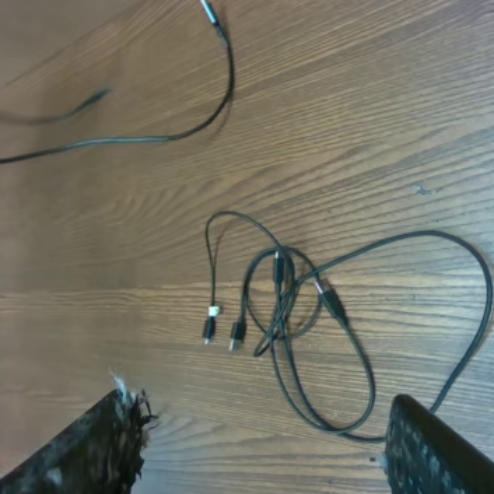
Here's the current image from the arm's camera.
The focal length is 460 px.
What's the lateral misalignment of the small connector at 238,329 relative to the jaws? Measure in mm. left by 38
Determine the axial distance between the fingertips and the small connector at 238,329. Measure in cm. 34.5
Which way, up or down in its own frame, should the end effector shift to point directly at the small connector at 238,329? down
